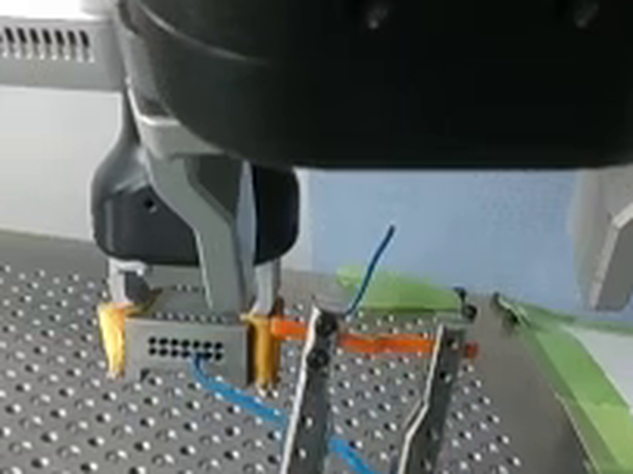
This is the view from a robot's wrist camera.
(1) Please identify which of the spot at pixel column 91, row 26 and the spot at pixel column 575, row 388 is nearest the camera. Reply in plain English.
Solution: It looks like the spot at pixel column 91, row 26 is nearer.
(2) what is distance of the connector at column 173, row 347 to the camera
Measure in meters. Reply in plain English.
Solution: I'd say 0.344 metres.
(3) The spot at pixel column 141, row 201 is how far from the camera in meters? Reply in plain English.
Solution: Roughly 0.316 metres from the viewpoint.
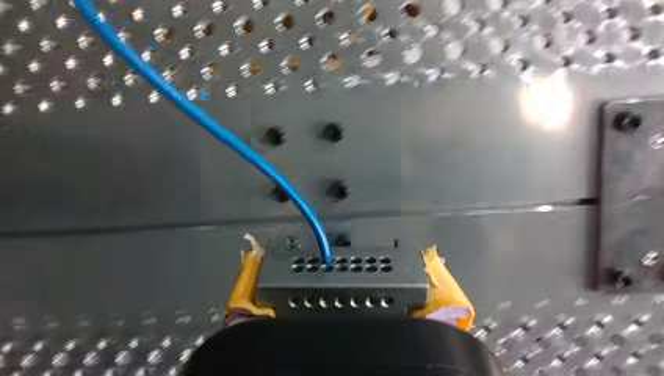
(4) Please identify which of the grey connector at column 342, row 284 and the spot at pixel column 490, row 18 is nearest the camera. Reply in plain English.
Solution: It looks like the grey connector at column 342, row 284 is nearer.
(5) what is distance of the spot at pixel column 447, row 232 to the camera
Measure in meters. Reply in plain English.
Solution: I'd say 0.247 metres.
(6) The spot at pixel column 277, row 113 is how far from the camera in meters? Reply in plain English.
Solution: Roughly 0.238 metres from the viewpoint.
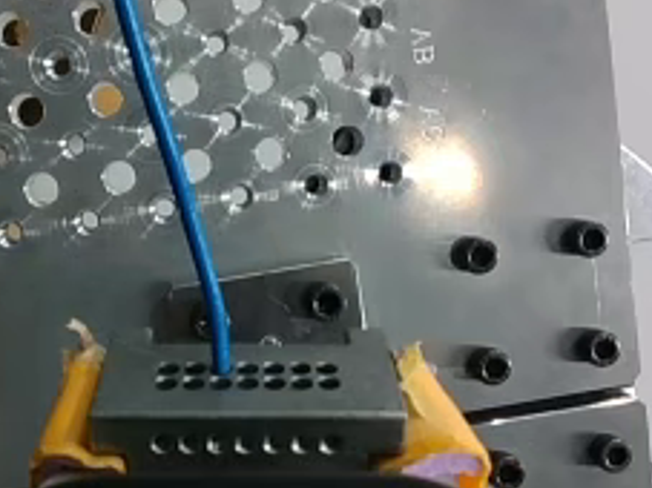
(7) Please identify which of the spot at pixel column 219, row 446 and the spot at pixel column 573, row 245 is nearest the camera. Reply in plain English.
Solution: It looks like the spot at pixel column 219, row 446 is nearer.
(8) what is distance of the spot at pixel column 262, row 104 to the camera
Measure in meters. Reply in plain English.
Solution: I'd say 0.222 metres.
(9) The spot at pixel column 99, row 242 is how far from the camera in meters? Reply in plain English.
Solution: Roughly 0.218 metres from the viewpoint.
